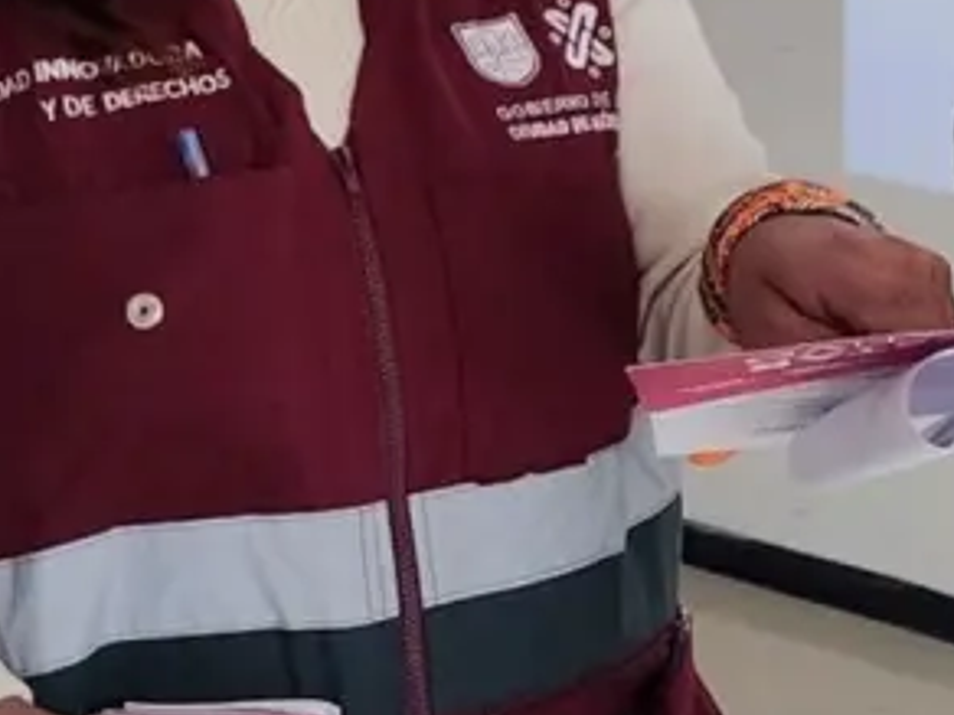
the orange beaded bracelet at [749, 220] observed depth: 70.9 in.
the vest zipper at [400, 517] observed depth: 67.2 in.
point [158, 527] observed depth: 66.1 in.
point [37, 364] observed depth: 65.4 in.
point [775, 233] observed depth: 70.5 in.
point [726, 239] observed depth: 70.7 in.
